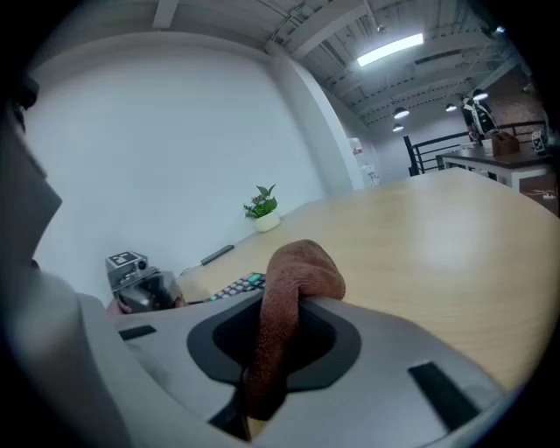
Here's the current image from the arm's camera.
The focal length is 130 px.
Does point (309, 135) fall at a range of less than 69 inches from the camera? True or false?
true

Does point (226, 192) fall at a range of less than 20 inches from the camera? True or false?
false

Does the cloth at pixel (293, 281) fall at a range of less than 7 inches from the camera? True or false?
true

Does point (210, 230) fall at a range of less than 32 inches from the camera? True or false?
true

Does point (266, 132) fall at a range of less than 78 inches from the camera? True or false?
true

Does point (181, 207) fall at a range of less than 40 inches from the camera? True or false?
true

Estimate the distance from the camera to point (209, 109).
24.8 inches

Please estimate how far point (209, 109) lies from the cloth at pixel (293, 281).
41.1 inches

